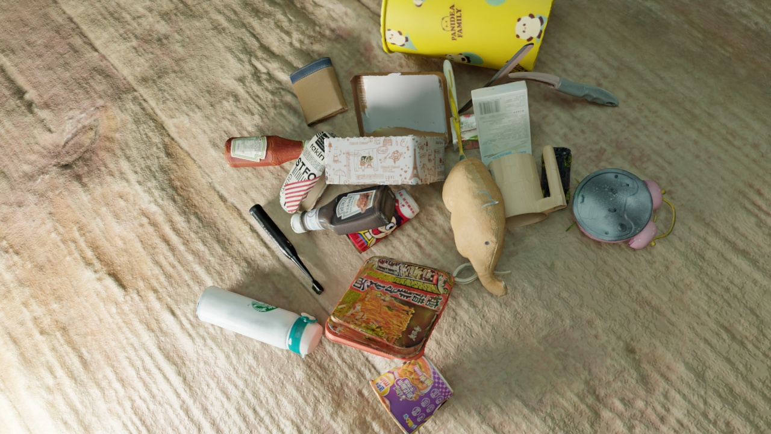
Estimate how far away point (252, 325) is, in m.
0.940
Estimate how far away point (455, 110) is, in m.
0.928
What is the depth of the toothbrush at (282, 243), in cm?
101.6
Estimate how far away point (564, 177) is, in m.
0.910
